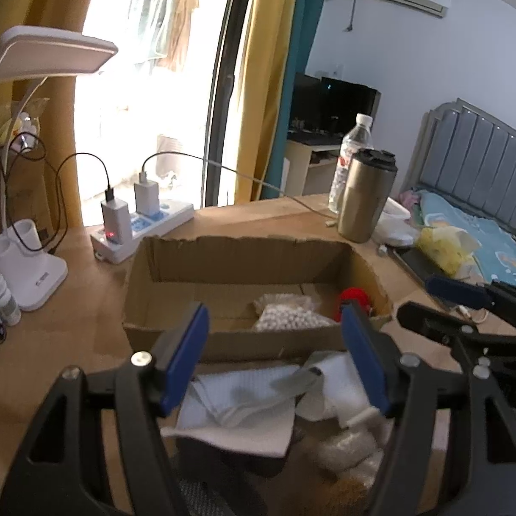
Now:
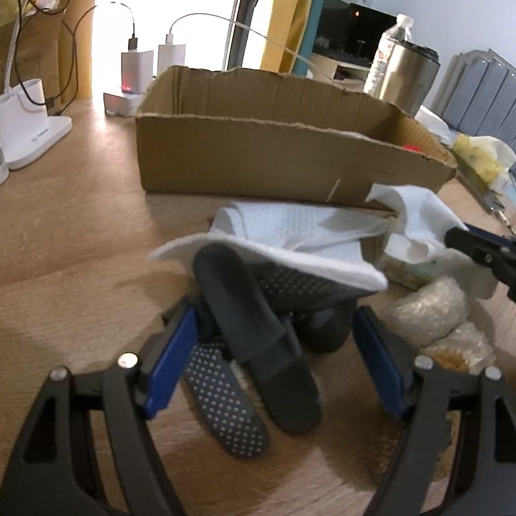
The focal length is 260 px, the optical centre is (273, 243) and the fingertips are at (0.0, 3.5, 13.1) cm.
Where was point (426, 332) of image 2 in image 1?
[338, 465]
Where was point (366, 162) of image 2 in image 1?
[304, 335]
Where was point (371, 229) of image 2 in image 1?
[305, 386]
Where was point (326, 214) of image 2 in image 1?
[274, 375]
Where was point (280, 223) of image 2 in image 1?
[234, 390]
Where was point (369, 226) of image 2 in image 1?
[303, 383]
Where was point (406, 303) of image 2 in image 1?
[326, 445]
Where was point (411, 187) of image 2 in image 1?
[337, 356]
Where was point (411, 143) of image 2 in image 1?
[358, 284]
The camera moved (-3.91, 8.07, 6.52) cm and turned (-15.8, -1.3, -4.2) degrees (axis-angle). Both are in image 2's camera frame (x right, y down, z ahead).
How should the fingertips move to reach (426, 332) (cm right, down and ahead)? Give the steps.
Match in image 1: (338, 465)
Lens distortion: too large to triangulate
Estimated depth: about 11.5 cm
Right of the camera: about 8.1 cm
Down from the camera: about 4.7 cm
Offset = (right, down, depth) - fingertips = (8.1, 4.7, 11.5) - (0.0, 3.5, 13.1) = (8.1, 1.2, -1.6) cm
Between the fingers? no
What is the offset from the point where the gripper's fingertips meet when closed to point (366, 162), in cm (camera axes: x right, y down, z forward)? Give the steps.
Match in image 1: (304, 335)
Lens distortion: too large to triangulate
Estimated depth: about 17.1 cm
Right of the camera: about 6.6 cm
Down from the camera: about -5.8 cm
Offset = (right, down, depth) - fingertips = (6.6, -5.8, 17.1) - (0.0, 3.5, 13.1) = (6.6, -9.3, 4.0) cm
Between the fingers? no
